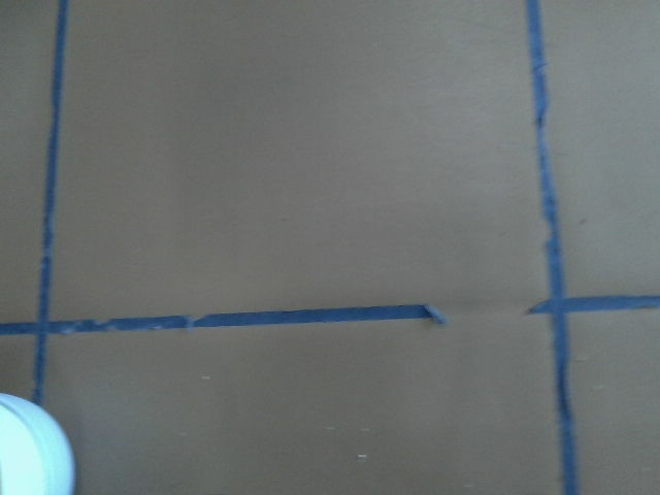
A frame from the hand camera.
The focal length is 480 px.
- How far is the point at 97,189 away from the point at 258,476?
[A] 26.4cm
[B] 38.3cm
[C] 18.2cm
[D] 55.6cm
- [A]
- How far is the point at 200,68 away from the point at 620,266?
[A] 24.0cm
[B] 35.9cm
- [B]
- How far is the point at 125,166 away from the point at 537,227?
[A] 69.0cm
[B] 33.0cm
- [B]
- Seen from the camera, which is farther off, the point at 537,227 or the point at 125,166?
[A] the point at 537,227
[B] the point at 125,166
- [B]
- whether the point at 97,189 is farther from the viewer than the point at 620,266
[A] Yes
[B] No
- [A]
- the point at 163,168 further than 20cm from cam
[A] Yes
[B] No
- [A]
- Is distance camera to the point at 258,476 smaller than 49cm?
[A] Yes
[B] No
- [A]
